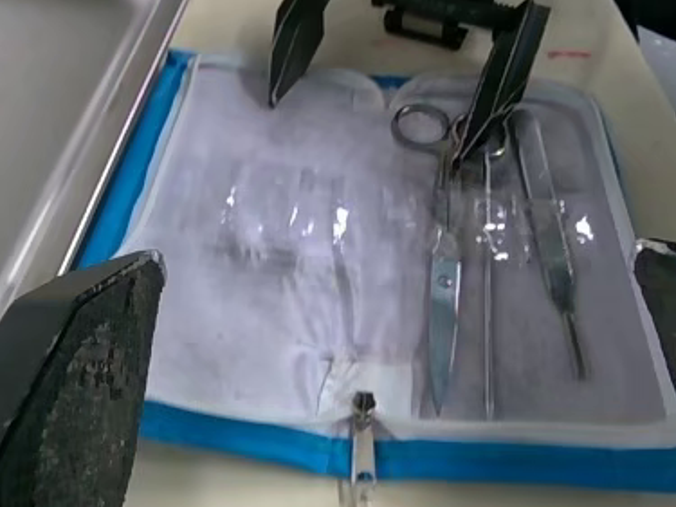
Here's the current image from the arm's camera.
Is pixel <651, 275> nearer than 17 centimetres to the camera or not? Yes.
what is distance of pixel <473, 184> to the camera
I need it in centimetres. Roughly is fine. 25 centimetres.
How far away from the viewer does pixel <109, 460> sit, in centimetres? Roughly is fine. 8 centimetres.
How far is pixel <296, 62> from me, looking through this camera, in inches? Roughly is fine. 11 inches.
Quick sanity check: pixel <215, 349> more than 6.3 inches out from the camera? Yes.
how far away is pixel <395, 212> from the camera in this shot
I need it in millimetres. 240 millimetres.
